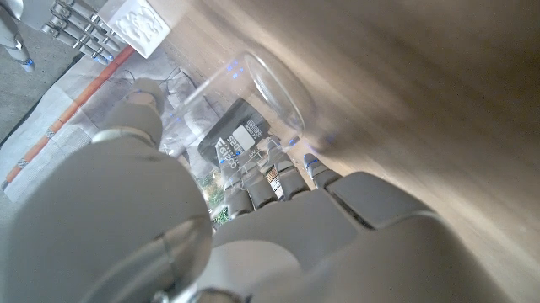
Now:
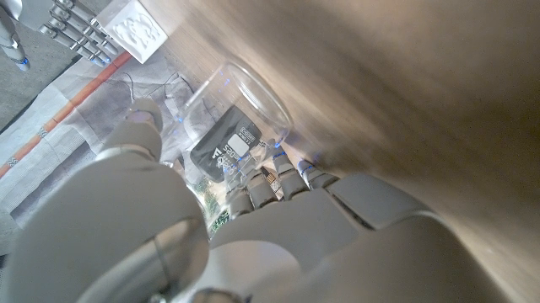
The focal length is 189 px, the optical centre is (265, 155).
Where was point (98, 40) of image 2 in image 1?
[99, 37]
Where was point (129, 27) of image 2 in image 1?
[132, 21]
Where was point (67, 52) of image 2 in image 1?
[68, 52]
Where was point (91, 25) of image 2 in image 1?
[92, 22]
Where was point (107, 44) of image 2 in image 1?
[109, 41]
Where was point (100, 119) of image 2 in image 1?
[105, 117]
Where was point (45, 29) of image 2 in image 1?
[47, 28]
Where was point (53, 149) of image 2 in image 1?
[61, 149]
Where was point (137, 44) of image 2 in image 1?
[140, 38]
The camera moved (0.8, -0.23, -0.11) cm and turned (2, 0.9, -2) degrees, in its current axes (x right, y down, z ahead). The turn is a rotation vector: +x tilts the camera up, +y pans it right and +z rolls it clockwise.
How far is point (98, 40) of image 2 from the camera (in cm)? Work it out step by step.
Same point in image 1: (99, 37)
Lens distortion: small, but non-square pixels can throw off triangulation
Depth by eye ≈ 39.6 cm
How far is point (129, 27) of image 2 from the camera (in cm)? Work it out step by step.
Same point in image 1: (132, 21)
Lens distortion: small, but non-square pixels can throw off triangulation
Depth by eye ≈ 24.3 cm
